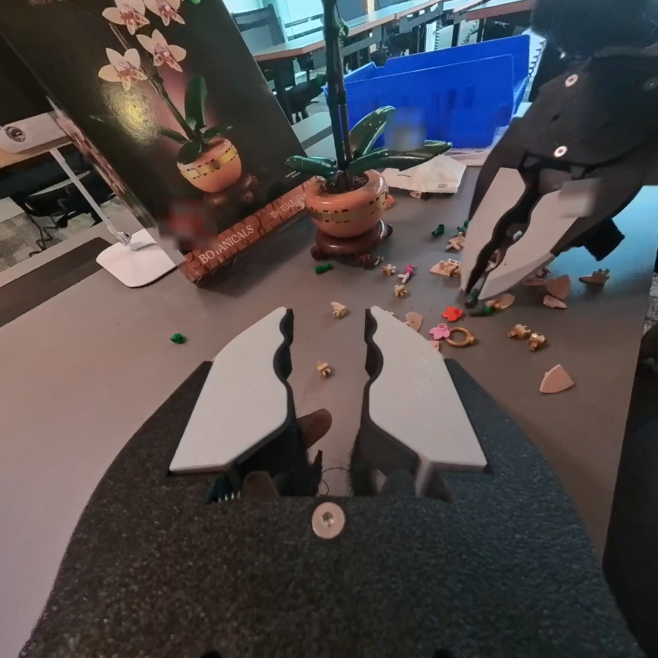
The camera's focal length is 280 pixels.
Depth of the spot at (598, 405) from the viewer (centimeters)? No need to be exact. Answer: Looks like 16 cm.
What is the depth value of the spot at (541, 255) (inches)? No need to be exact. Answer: Looks like 7 in.
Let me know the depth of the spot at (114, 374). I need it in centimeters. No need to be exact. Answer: 25 cm.
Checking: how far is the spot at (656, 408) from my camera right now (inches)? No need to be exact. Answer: About 6 in from the camera.
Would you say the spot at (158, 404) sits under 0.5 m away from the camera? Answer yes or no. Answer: Yes.
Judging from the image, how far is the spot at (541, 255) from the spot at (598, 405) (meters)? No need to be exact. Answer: Straight line: 0.10 m.
